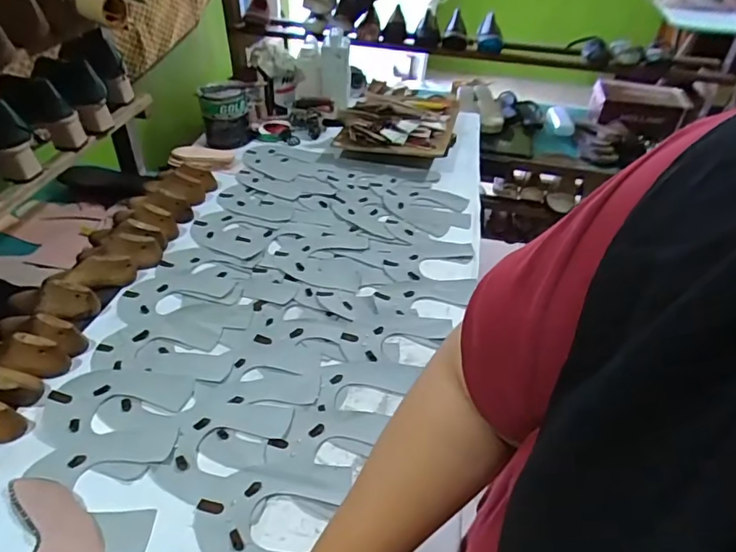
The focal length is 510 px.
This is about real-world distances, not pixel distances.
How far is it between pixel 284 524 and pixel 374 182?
29.65 inches

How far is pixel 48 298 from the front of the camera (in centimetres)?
76.7

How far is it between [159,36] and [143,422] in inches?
63.94

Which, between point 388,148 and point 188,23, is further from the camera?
point 188,23

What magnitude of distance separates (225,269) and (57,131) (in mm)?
443

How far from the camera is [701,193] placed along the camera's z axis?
238mm

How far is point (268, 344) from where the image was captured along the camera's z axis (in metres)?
0.772

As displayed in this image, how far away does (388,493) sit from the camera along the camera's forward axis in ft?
1.440

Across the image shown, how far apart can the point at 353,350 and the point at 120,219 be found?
52.3 cm

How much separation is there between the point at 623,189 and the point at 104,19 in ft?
2.887

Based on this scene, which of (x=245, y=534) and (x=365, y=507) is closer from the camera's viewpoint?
(x=365, y=507)

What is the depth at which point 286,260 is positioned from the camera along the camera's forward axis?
91.7cm

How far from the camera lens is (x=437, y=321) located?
32.30 inches

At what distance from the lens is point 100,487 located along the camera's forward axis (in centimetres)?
59.1

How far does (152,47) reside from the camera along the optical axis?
1.790 meters

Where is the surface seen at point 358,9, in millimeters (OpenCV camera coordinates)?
(-29, -856, 1648)

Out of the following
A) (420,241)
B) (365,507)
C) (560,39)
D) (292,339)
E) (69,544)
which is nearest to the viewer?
(365,507)

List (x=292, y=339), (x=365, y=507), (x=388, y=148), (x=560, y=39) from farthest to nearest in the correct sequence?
1. (x=560, y=39)
2. (x=388, y=148)
3. (x=292, y=339)
4. (x=365, y=507)

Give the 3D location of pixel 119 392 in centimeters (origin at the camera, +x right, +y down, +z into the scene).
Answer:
(-33.3, 15.6, 68.5)

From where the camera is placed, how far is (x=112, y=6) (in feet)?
2.741

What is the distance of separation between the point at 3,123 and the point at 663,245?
3.309 feet

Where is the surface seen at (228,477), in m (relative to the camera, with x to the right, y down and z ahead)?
(-0.165, 0.239, 0.606)

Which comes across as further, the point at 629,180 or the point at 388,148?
the point at 388,148
